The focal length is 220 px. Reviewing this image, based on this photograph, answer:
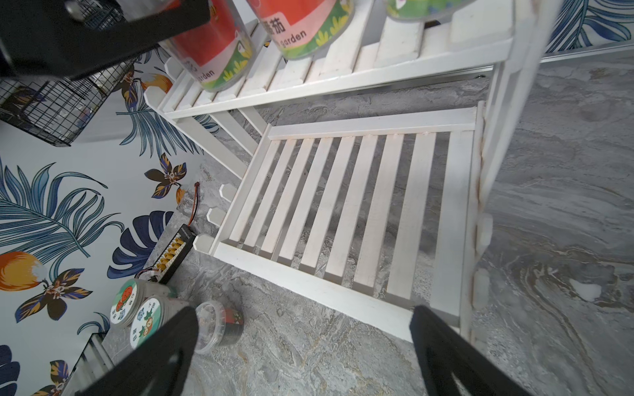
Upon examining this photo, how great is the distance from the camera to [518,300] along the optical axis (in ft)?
0.82

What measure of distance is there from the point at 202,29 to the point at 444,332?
0.659 ft

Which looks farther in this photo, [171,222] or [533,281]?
[171,222]

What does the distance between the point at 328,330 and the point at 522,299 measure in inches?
9.30

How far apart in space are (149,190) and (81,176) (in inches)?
5.71

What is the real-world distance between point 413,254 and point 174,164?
0.73 metres

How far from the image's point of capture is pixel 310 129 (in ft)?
1.07

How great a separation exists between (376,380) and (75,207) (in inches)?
28.20

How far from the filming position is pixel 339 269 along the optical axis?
0.22m

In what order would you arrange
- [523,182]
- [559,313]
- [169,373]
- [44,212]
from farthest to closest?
[44,212], [523,182], [559,313], [169,373]

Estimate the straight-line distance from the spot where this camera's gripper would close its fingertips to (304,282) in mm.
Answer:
132

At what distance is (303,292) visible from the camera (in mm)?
219

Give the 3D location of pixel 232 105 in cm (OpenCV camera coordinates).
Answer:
(-5.9, -6.5, 17.6)

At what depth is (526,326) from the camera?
238 mm

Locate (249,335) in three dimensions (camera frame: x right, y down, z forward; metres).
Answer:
(-0.098, 0.225, 0.379)

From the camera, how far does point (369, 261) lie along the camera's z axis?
0.694ft

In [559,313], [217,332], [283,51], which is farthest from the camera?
[217,332]

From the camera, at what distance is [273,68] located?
15.7 centimetres

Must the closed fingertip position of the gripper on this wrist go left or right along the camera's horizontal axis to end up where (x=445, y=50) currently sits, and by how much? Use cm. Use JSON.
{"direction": "right", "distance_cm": 5.9}

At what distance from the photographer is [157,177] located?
0.66 m

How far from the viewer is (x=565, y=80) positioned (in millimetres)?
326

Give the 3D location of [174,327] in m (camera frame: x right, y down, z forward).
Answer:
(-0.048, 0.045, 0.080)

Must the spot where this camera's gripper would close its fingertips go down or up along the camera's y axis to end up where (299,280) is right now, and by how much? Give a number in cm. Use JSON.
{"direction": "down", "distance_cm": 3.2}

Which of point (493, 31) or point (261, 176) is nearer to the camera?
point (493, 31)

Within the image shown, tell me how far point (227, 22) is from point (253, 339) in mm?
405

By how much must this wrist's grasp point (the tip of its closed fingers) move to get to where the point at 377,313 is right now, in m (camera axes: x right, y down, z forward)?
(0.058, 0.041, 0.088)

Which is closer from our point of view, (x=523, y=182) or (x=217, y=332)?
(x=523, y=182)
